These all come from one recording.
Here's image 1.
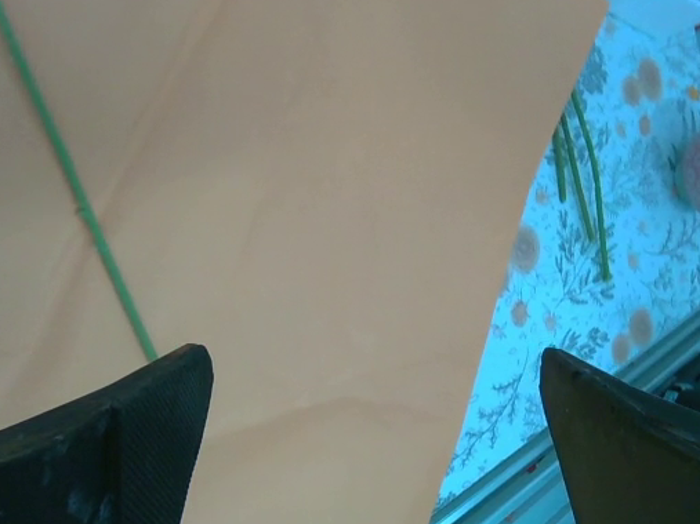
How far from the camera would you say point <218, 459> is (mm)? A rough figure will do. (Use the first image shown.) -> 307
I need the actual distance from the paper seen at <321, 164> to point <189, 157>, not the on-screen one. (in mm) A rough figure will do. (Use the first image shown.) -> 85
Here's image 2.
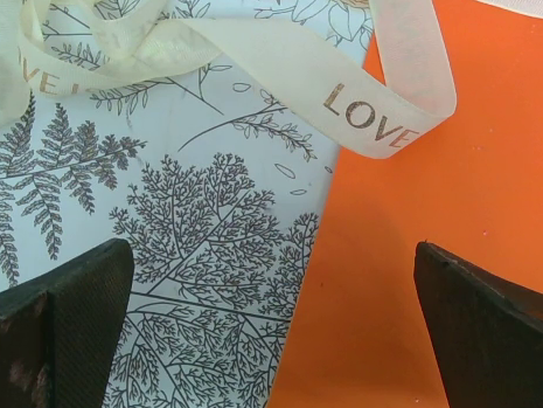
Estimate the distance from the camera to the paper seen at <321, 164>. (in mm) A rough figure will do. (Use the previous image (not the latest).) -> 359
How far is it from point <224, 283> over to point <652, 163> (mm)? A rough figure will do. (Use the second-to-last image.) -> 472
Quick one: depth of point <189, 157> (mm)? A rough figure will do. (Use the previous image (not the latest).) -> 317
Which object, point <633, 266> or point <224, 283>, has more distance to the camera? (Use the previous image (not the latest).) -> point <633, 266>
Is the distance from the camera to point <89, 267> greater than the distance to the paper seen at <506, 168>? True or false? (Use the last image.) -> False.
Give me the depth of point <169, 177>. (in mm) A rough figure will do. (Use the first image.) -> 310
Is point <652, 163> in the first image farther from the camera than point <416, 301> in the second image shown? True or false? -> True.
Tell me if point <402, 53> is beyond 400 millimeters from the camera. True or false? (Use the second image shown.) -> False.
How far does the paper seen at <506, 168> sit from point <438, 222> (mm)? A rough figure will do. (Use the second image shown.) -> 35
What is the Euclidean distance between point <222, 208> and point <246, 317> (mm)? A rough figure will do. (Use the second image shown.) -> 41
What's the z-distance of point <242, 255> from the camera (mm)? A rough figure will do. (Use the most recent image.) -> 168
